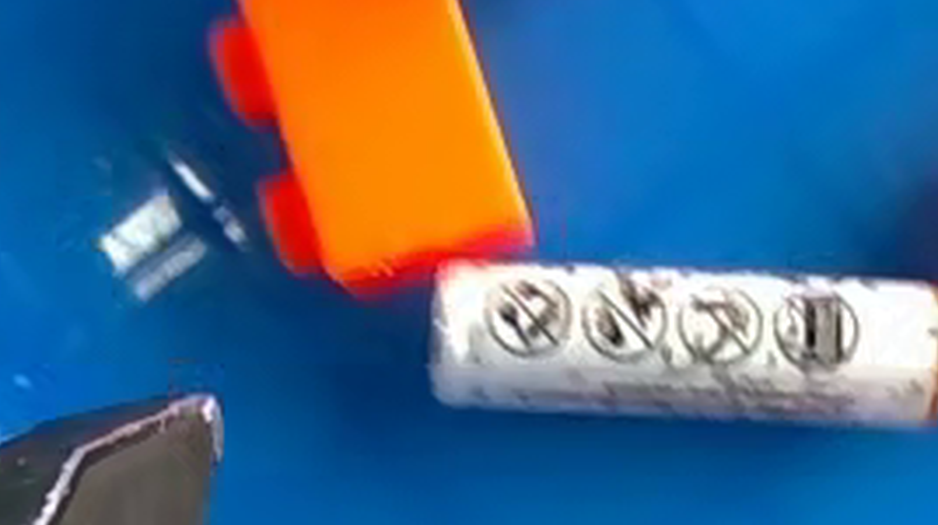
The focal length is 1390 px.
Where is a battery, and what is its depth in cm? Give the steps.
Pixel: (691, 348)
Edge pixels: (688, 419), (695, 272)
Size in pixels = √((695 - 688)² + (419 - 272)²) = 147 px
Real size ≈ 1.6 cm
Depth = focal length × real size / size in pixels = 1390 × 1.6 / 147 = 15.1 cm
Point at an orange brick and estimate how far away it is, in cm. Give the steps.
Pixel: (369, 96)
Edge pixels: (279, 130), (478, 64)
Size in pixels = √((478 - 279)² + (130 - 64)²) = 210 px
Real size ≈ 2.2 cm
Depth = focal length × real size / size in pixels = 1390 × 2.2 / 210 = 14.6 cm
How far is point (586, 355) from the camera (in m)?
0.145
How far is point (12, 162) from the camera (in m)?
0.164
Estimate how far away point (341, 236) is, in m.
0.146
